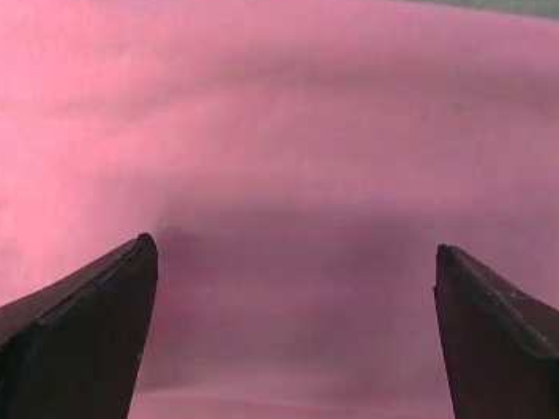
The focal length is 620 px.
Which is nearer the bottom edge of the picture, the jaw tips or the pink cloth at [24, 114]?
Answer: the jaw tips
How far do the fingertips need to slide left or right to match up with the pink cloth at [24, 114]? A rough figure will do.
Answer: left 7 cm
